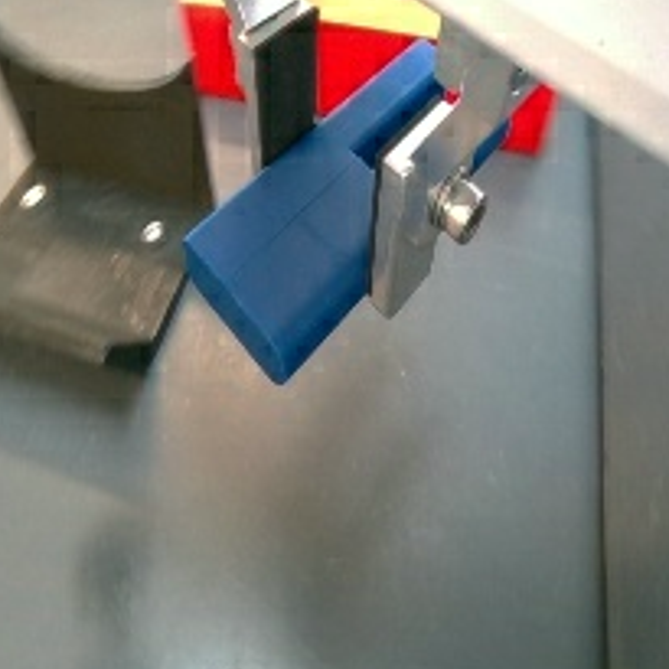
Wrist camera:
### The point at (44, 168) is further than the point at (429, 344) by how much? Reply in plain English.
My estimate is 4.0 cm.

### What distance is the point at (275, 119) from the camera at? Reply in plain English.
It's roughly 13.7 cm from the lens.

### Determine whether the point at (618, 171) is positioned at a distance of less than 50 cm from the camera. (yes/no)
yes

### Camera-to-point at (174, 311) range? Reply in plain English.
Its depth is about 25.7 cm.

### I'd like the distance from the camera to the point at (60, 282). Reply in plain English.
Roughly 25.5 cm.

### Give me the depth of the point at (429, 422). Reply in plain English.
Roughly 23.2 cm from the viewpoint.

